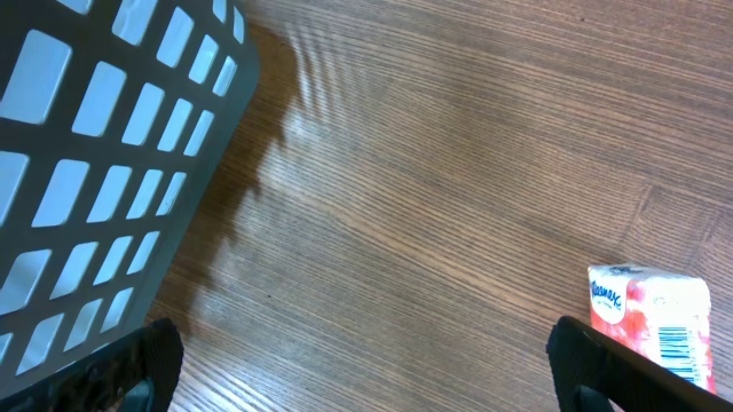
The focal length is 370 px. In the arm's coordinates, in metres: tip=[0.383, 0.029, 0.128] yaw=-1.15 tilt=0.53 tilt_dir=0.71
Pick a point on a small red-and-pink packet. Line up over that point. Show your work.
Small red-and-pink packet: at (649, 302)
Spot straight below the gripper: (403, 272)
Error right in the image: about 0.113 m
Error up in the image: about -0.005 m
Image right, in the arm's axes = (cos(yaw), sin(yaw)) = (cos(-1.15), sin(-1.15)) = (0.408, -0.913)
Image up, in the arm's axes = (-sin(yaw), cos(yaw)) = (0.913, 0.408)
Move = error right * image right + error up * image up = 0.113 * (0.408, -0.913) + (-0.005) * (0.913, 0.408) = (0.042, -0.105) m
Goal = tip + move = (0.383, 0.029) + (0.042, -0.105) = (0.425, -0.076) m
Distance to move = sqrt(0.042^2 + (-0.105)^2) = 0.113 m
Lined up to begin with (within 0.02 m)? 0.113 >= 0.02, so no
